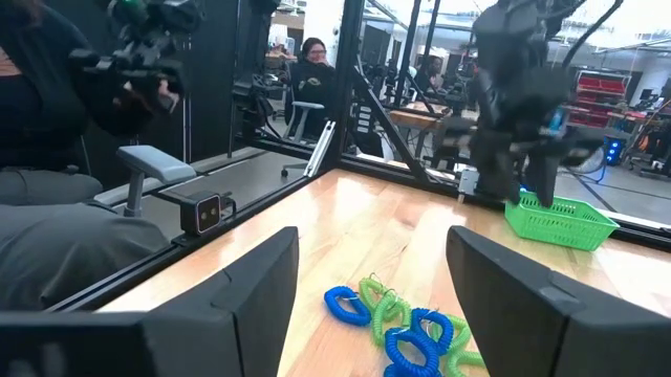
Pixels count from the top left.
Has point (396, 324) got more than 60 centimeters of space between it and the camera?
no
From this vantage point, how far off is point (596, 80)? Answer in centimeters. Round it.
about 374 centimeters
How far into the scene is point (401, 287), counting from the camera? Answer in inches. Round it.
about 16 inches
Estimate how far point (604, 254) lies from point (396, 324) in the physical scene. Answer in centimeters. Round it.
about 45 centimeters
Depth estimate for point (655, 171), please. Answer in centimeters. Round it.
about 416 centimeters
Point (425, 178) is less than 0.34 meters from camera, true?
no
